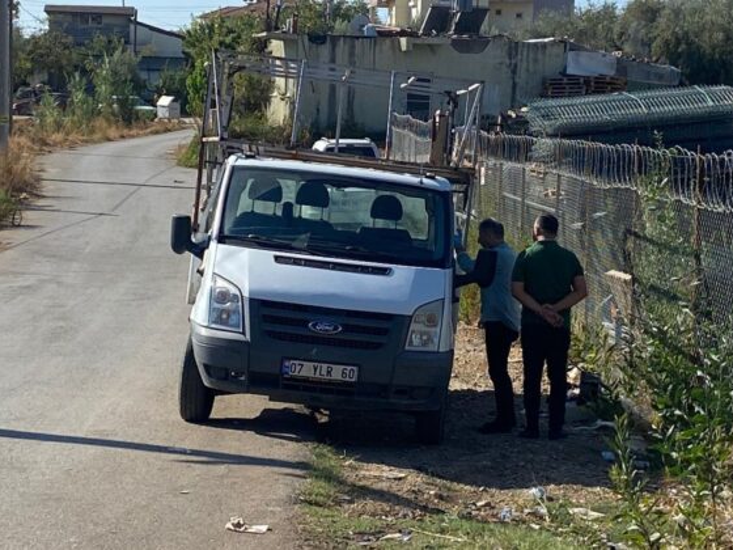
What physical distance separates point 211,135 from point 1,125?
19.5 m

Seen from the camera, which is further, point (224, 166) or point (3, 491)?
point (224, 166)

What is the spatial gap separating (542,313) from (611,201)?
2488mm

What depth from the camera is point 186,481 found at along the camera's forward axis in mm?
8275

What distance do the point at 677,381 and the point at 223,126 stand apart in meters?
5.50

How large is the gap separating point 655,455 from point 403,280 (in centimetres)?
210

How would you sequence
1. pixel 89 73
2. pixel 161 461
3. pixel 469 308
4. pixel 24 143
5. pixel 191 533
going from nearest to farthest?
pixel 191 533 < pixel 161 461 < pixel 469 308 < pixel 24 143 < pixel 89 73

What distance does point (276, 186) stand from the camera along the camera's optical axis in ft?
33.6

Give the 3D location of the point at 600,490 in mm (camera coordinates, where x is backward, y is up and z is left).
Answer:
(-8878, -1412, -1533)

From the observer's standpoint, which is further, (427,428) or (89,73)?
(89,73)

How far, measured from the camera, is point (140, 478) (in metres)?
8.26

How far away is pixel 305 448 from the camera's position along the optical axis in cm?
944

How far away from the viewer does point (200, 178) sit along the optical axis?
1285cm

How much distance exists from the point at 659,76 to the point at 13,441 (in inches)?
1480

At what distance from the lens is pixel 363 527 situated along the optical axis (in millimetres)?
7536

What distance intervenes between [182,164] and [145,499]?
36236mm

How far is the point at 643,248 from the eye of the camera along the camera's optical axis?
35.4 feet

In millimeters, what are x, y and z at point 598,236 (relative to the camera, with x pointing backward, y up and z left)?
(-12536, 358, -2152)

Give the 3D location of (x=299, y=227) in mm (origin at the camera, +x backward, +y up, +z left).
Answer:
(-10091, 356, 502)

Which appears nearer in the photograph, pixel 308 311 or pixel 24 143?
pixel 308 311

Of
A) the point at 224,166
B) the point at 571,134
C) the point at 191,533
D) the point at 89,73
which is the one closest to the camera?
the point at 191,533

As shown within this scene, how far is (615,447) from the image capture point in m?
7.08

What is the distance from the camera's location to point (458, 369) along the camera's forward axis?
13.0 meters
